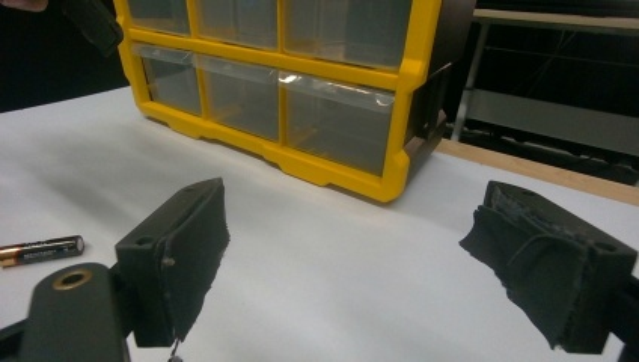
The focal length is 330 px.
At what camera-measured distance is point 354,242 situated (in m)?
0.264

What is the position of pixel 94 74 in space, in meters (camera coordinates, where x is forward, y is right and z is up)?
(0.751, -0.519, 0.245)

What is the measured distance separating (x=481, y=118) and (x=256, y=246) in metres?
1.657

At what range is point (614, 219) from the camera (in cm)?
30.0

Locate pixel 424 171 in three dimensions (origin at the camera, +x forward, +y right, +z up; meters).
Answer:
(0.369, 0.119, 0.011)

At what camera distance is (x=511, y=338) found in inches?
7.70

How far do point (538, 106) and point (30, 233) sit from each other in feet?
5.798

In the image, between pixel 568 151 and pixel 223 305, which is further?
pixel 568 151

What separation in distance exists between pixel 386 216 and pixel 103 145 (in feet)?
1.130

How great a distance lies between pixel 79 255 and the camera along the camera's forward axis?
0.785ft

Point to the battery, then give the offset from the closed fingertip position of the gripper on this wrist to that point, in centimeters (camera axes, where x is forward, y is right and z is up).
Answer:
(41,251), offset (11.6, -20.4, -4.3)

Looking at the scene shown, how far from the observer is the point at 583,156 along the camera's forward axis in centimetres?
160.3

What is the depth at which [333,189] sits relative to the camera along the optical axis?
13.00 inches

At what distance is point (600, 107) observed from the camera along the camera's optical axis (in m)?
1.360

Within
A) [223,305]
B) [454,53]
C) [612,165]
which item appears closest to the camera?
[223,305]

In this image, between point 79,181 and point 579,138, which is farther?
point 579,138

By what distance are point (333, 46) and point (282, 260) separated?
0.589 feet

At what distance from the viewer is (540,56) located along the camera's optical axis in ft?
4.600
